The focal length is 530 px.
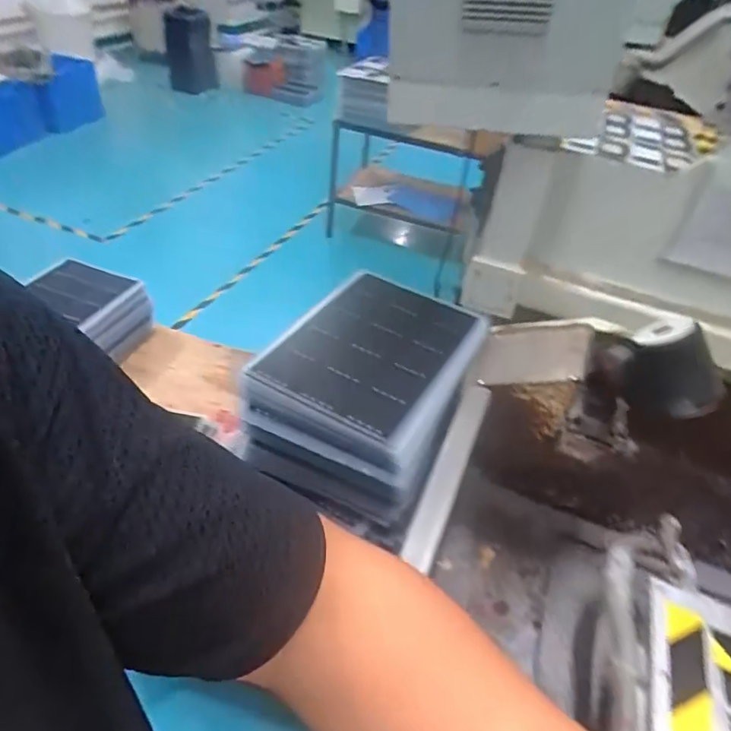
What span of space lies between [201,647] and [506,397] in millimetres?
473

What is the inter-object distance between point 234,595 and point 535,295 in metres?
1.190

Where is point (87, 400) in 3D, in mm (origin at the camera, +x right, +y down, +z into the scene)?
(-109, 14, 209)

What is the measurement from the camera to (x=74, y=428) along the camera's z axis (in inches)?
7.76

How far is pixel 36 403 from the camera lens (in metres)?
0.188

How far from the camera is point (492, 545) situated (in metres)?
0.839

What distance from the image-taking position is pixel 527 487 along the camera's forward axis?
88.3 centimetres

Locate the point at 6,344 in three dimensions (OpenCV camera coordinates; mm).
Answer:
(-124, -7, 184)

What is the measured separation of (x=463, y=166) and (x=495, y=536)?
152.3cm

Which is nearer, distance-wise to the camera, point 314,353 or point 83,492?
point 83,492

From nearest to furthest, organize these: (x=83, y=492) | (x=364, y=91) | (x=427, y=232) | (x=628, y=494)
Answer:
(x=83, y=492) → (x=628, y=494) → (x=364, y=91) → (x=427, y=232)

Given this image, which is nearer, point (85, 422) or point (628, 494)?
point (85, 422)

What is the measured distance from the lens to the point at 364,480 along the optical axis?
0.544 m

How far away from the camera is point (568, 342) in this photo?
2.135ft

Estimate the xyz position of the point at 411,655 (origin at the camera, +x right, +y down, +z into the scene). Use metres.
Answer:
(0.022, 0.138, 0.254)

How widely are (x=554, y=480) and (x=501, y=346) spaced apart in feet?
0.945

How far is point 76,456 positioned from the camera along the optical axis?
7.64 inches

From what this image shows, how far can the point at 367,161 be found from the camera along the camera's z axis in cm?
274.2

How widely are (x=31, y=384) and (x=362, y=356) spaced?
44.7cm

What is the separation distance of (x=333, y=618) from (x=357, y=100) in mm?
2405

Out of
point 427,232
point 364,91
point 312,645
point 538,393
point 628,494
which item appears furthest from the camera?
point 427,232

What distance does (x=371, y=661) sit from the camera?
25.4 centimetres

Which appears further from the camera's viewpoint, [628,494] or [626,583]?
[628,494]
